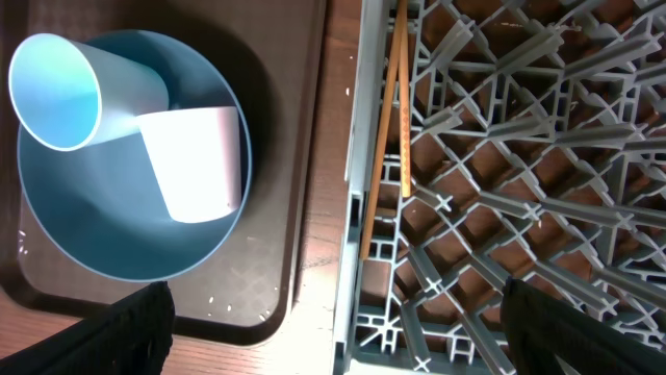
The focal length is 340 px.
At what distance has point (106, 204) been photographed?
0.321 m

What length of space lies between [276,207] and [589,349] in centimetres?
26.7

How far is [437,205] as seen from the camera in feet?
0.875

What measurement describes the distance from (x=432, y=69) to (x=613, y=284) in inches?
8.74

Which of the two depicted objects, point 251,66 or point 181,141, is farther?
point 251,66

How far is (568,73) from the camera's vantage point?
0.862 ft

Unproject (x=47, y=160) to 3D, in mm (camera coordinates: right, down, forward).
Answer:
(-247, -22, 292)

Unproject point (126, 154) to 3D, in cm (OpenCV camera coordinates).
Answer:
(-19.4, -3.0, 32.0)

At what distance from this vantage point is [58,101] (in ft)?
0.842

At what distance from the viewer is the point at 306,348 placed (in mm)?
321

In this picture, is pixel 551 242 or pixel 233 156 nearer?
pixel 233 156

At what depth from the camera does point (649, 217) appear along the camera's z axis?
0.238m

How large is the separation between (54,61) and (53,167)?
10.2cm

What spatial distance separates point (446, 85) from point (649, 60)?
15.6 cm

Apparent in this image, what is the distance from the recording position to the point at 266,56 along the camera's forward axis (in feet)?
0.989

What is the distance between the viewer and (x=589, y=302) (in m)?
0.214

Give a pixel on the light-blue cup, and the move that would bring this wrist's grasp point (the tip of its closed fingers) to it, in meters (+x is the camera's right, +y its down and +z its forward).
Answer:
[61,77], offset (-0.203, -0.117, 0.158)

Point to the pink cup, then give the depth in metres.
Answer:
(193, 165), 0.245 metres

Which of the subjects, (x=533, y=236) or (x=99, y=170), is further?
(x=99, y=170)
